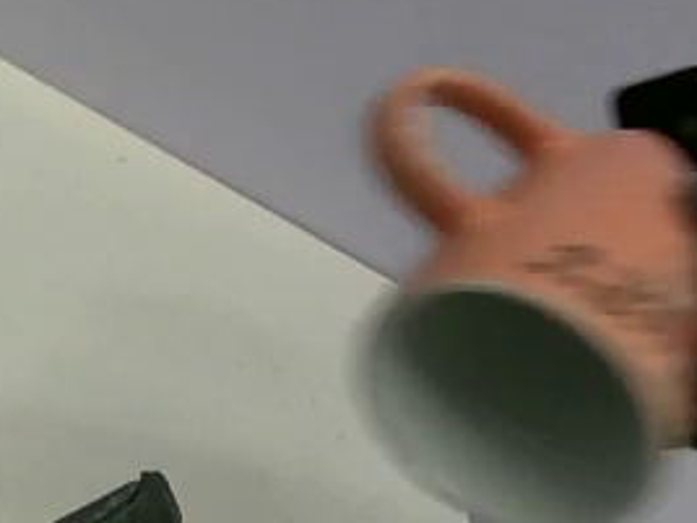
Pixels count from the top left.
> Which one is closer up, pixel x=302, y=404 or pixel x=643, y=378?
A: pixel x=643, y=378
B: pixel x=302, y=404
A: pixel x=643, y=378
> Looking at this photo, is pixel x=591, y=14 farther from the camera than pixel x=383, y=409?
A: Yes
B: No
A: Yes
> Work out how far pixel x=602, y=212 is from the camera's viewpoint.
A: 22.1 inches
B: 4.9 inches
C: 8.1 inches
D: 13.4 inches
C: 8.1 inches
> Quick check: how far is pixel x=289, y=459 from pixel x=602, y=212?
A: 93.7 inches
B: 25.6 inches
C: 13.4 inches
D: 48.9 inches
B: 25.6 inches
> Is pixel x=289, y=459 less than 10 inches from the camera?
A: Yes
B: No
B: No
> how far is pixel x=289, y=490 from pixel x=591, y=14 in real life
A: 18.4 inches
B: 82.6 inches
C: 174.9 inches
D: 39.0 inches
A: 18.4 inches
> Depth reading at pixel x=289, y=490?
A: 69.4 inches
B: 31.6 inches
B: 31.6 inches
